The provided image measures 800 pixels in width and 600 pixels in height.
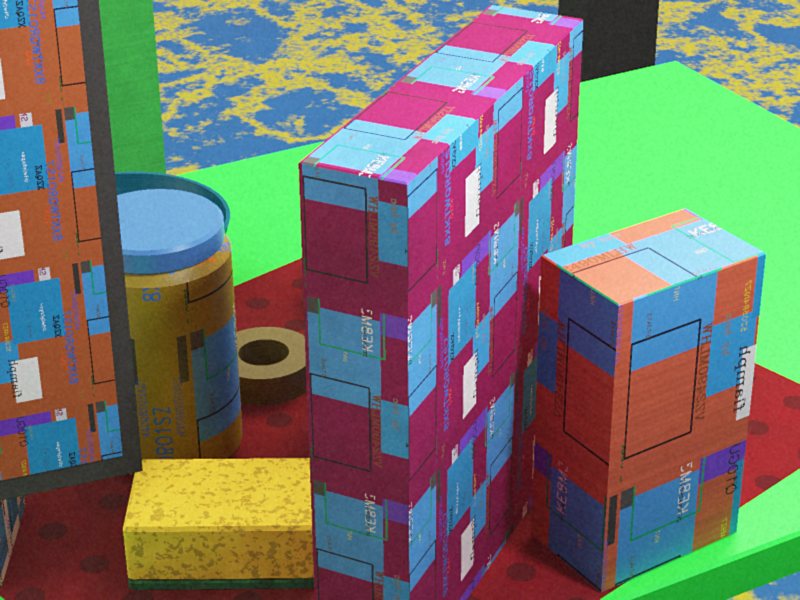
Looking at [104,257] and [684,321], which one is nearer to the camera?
[104,257]

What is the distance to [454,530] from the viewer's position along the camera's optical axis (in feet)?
2.931

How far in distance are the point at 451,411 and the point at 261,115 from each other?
2192mm

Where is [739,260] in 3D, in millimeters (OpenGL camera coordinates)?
(169, 20, -891)

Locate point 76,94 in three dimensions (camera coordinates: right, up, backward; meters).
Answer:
(-0.137, 0.087, -0.755)

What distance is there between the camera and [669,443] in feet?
3.014

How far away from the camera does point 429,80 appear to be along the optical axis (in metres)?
0.842

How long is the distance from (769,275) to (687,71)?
14.67 inches

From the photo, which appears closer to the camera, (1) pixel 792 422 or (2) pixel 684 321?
(2) pixel 684 321

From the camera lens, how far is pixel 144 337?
97.7 centimetres

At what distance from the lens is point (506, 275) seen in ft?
2.906

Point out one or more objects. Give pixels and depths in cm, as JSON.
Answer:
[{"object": "sponge", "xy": [220, 525], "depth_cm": 92.6}, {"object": "box", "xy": [643, 394], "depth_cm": 89.1}]

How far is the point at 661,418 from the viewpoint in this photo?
907 millimetres

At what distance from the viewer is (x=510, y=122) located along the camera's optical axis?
84.5cm

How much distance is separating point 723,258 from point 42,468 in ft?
1.141

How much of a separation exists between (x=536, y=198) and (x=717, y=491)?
0.630ft

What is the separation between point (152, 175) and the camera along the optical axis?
50.20 inches
